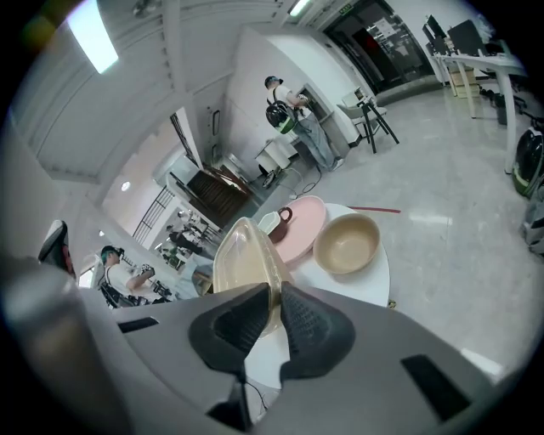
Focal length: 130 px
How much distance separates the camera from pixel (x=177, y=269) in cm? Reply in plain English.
I'd estimate 191 cm.
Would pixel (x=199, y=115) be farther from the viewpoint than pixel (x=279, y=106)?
Yep.
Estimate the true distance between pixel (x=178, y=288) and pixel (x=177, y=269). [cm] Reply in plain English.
About 60 cm, straight-line.
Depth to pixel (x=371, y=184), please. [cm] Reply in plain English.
Roughly 124 cm from the viewpoint.
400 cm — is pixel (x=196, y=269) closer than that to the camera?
Yep.
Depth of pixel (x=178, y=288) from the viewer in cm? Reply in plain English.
The camera is 145 cm from pixel (x=178, y=288).
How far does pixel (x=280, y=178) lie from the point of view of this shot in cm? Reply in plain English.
About 296 cm.
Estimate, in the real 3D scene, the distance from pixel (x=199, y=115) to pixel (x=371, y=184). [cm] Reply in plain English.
Somewhere around 432 cm.
